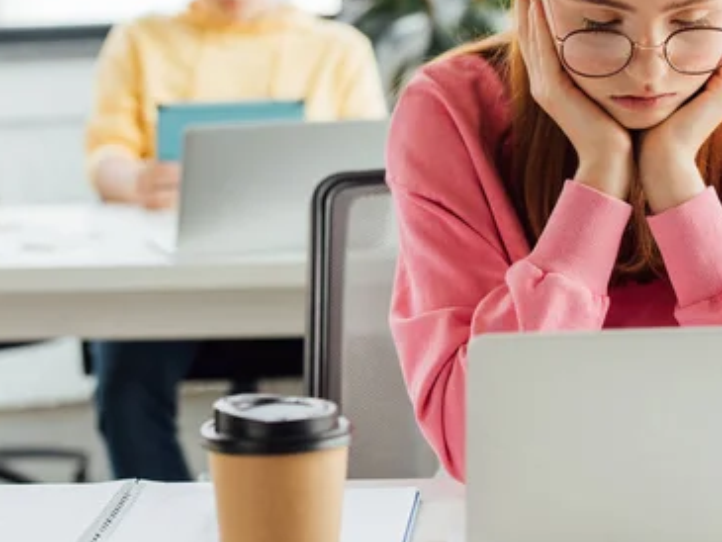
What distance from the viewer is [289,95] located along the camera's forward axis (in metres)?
3.01

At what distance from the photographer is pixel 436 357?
1.27m

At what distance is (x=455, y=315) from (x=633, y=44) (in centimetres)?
26

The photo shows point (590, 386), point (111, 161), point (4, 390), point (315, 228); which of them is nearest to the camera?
point (590, 386)

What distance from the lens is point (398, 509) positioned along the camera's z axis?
1113mm

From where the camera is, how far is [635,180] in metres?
1.32

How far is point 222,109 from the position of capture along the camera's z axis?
2.29 meters

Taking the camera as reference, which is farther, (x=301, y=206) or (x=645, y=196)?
(x=301, y=206)

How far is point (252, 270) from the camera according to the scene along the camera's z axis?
2.14m

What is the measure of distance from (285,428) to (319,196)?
0.71 meters

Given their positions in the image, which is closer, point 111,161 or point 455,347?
point 455,347

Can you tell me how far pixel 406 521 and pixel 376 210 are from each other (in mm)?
485

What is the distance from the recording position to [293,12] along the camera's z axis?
120 inches

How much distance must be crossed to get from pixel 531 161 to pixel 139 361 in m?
1.43

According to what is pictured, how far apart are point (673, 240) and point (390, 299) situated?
0.37 m

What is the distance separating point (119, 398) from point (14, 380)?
1.60 metres

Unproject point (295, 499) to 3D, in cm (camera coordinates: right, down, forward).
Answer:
(-3, 11, 79)

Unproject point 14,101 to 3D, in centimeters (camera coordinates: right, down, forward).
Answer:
(-89, -43, 409)

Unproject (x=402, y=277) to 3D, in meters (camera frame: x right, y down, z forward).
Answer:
(0.04, 0.01, 1.38)

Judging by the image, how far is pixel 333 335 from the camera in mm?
1492

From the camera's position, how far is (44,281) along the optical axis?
84.3 inches

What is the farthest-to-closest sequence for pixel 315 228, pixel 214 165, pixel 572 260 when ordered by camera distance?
1. pixel 214 165
2. pixel 315 228
3. pixel 572 260

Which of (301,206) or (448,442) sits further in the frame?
(301,206)
